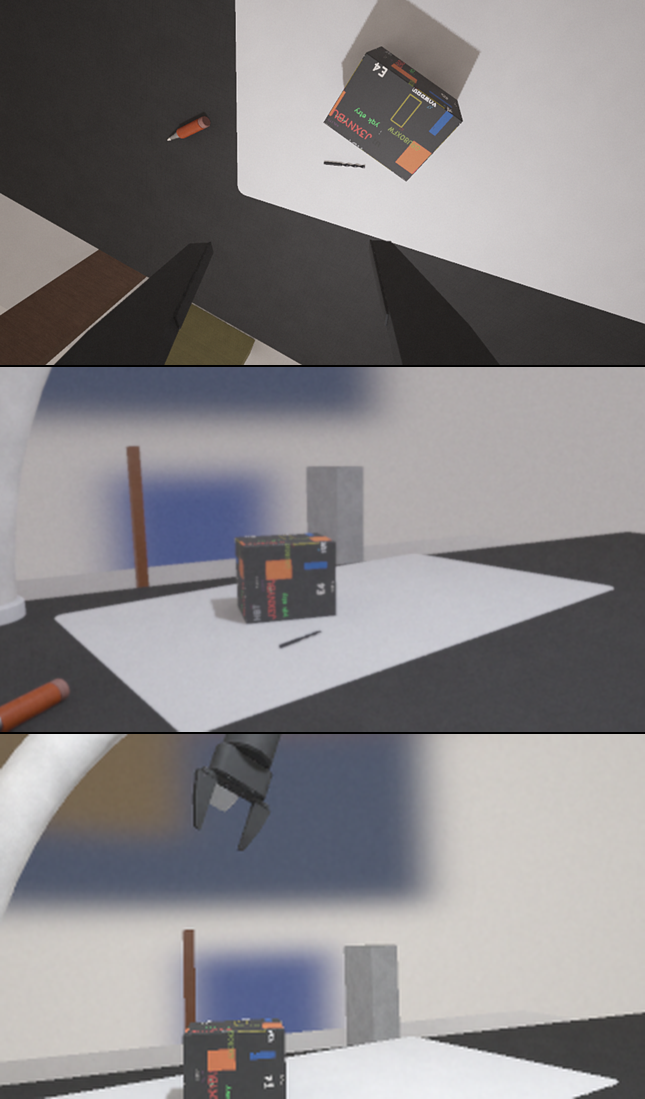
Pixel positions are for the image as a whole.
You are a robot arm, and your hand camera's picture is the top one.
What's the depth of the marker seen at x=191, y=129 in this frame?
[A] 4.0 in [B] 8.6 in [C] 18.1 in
C
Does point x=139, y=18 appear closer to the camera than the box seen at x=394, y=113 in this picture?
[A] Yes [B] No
B
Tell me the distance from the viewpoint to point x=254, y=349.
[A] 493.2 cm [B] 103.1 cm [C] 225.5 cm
C
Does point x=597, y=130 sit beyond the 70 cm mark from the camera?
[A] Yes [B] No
B
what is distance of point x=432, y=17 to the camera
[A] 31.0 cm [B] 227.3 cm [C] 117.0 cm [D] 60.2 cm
A
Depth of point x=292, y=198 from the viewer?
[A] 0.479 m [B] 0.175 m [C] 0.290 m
A
